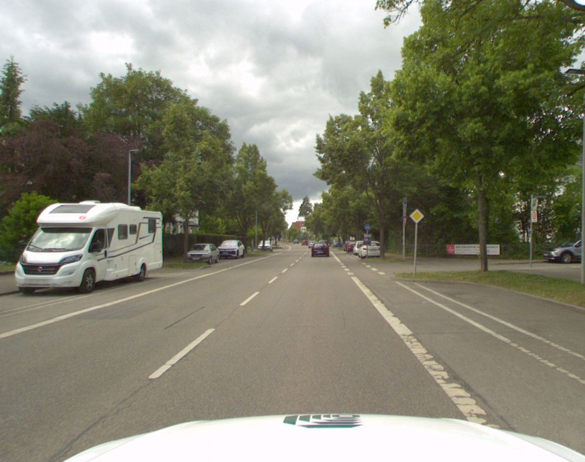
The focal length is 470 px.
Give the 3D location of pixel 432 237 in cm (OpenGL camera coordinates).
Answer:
(1227, -59, -4034)

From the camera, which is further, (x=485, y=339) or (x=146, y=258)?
(x=146, y=258)

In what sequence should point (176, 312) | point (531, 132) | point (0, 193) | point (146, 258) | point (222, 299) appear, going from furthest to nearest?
1. point (0, 193)
2. point (146, 258)
3. point (531, 132)
4. point (222, 299)
5. point (176, 312)

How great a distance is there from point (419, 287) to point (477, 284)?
209 centimetres

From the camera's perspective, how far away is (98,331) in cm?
828

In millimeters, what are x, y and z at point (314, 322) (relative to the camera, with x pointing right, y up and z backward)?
(418, -1682, -8642)

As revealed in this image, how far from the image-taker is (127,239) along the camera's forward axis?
17.1m

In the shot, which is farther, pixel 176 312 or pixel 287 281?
pixel 287 281

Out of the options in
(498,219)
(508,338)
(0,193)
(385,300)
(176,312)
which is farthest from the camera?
(498,219)

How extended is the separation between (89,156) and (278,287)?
20.5 m

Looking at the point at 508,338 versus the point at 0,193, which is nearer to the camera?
the point at 508,338

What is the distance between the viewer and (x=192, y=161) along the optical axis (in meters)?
28.2

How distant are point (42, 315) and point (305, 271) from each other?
14.8 metres

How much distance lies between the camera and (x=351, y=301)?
11676 millimetres

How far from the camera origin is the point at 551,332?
285 inches

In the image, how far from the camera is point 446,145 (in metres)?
17.9

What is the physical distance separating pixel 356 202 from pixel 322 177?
19743mm

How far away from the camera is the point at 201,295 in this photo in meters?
13.6

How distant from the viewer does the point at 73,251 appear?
1419 centimetres

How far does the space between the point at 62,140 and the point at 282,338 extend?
27347 mm

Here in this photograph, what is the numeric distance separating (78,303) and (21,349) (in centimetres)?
534

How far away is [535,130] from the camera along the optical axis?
16.7m

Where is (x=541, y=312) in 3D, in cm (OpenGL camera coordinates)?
(511, -165, -932)
